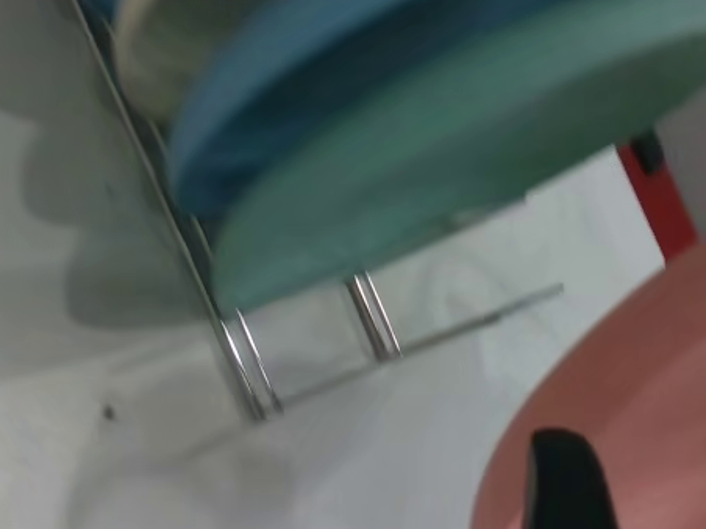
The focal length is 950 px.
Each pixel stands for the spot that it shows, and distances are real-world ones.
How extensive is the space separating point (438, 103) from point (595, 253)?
1.302 ft

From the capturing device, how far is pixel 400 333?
422 mm

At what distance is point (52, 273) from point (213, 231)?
0.056 meters

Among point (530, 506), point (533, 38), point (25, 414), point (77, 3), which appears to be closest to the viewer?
point (530, 506)

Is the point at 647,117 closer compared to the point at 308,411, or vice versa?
the point at 647,117

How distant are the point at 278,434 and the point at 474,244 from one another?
182 millimetres

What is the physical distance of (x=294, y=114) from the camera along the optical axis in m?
0.277

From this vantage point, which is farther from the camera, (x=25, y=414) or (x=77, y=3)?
(x=77, y=3)

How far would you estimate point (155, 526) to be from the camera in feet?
0.991

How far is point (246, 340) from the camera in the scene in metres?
0.351

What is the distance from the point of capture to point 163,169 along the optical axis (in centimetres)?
34.5

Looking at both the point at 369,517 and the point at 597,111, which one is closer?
the point at 597,111

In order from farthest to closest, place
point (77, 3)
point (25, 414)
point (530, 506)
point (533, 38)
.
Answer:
point (77, 3) > point (25, 414) > point (533, 38) > point (530, 506)

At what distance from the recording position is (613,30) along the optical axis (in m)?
0.231

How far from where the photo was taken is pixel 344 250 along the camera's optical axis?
0.291 meters

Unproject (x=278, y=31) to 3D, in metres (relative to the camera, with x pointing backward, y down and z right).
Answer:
(-0.244, -0.059, -0.019)

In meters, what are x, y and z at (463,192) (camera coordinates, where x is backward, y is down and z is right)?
(-0.285, -0.022, 0.033)

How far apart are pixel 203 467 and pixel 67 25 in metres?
0.162

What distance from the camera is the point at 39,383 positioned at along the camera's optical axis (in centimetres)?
29.0

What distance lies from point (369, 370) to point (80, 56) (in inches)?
6.52

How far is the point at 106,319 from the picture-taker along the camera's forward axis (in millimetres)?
315

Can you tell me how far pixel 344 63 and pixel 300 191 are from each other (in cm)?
4.4

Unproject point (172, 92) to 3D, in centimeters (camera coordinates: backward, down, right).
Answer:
(-30.2, -5.3, -5.6)
